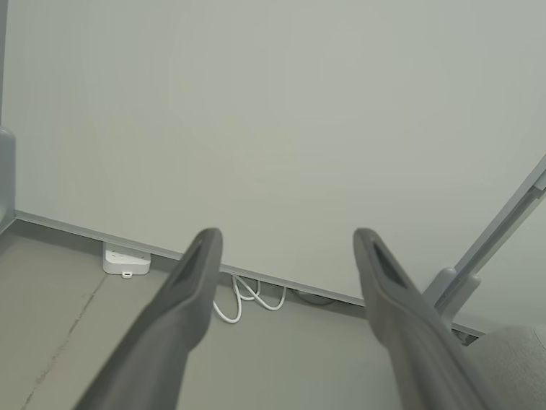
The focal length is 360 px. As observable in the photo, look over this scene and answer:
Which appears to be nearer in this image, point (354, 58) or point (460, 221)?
point (354, 58)

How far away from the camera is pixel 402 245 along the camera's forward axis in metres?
0.774

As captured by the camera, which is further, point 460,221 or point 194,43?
point 460,221

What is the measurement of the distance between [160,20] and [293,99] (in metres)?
0.237

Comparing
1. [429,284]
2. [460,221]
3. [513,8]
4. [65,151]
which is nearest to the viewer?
[513,8]

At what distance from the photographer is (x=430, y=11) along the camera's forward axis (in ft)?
1.776

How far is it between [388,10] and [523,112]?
0.329 m

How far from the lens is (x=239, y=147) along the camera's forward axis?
65.1 centimetres

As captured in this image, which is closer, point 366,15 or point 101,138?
point 366,15

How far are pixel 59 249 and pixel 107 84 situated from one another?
38.5 cm

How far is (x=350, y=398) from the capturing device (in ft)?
2.296

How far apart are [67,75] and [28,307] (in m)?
0.406

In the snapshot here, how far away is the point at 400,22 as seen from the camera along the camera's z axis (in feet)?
1.803

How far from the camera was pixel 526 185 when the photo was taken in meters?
0.704

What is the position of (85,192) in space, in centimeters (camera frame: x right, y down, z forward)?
(-35.6, -2.4, 69.3)

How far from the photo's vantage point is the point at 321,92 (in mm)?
603

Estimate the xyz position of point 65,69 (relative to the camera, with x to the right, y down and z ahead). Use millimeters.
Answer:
(-331, -216, 583)

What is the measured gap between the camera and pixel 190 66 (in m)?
0.581

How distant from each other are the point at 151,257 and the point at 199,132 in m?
0.370

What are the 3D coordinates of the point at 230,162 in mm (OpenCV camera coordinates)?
(-77, -78, 666)

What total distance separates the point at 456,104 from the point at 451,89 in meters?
0.031

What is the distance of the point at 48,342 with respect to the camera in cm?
59.7

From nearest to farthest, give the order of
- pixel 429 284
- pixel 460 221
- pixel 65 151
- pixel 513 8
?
1. pixel 513 8
2. pixel 65 151
3. pixel 460 221
4. pixel 429 284
